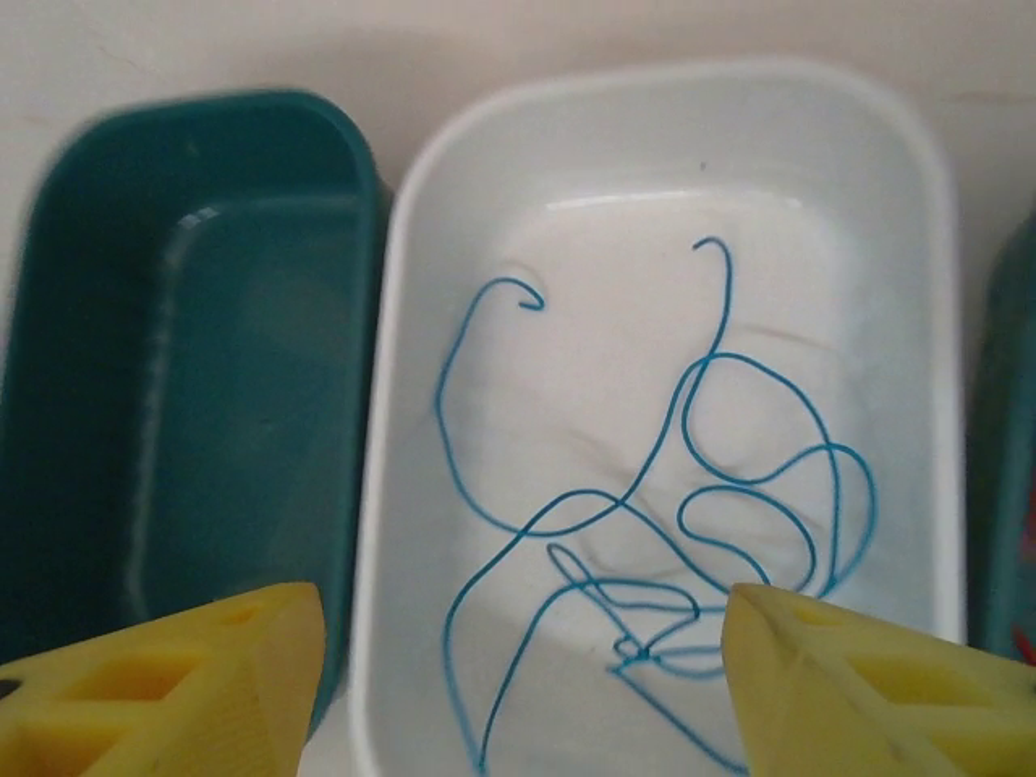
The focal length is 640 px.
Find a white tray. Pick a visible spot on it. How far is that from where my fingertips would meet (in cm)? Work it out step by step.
Where the fingertips would meet: pixel (523, 616), depth ≈ 9.4 cm
White tray: pixel (632, 162), depth ≈ 23.4 cm
Forward = object depth − fingertip depth = 23.4 − 9.4 = 14.0 cm
Right of the fingertips ≈ 4.2 cm
Down from the fingertips ≈ -11.7 cm
Total distance = √(forward² + right² + down²) = √(14.0² + 4.2² + (-11.7)²) = 18.7 cm
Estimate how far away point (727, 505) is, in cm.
23.0
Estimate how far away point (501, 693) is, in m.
0.24
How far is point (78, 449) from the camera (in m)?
0.28
